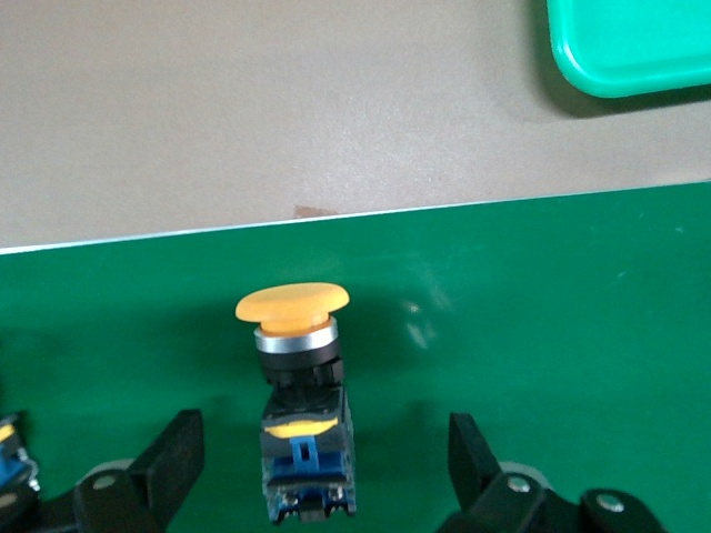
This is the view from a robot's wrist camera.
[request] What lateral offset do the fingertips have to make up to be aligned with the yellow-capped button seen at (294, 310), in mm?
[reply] 11 mm left
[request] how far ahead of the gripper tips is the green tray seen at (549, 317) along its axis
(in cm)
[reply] ~1.0 cm
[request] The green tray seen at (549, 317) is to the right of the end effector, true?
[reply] Yes
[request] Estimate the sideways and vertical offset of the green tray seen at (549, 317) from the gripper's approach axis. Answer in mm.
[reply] 87 mm right; 39 mm up
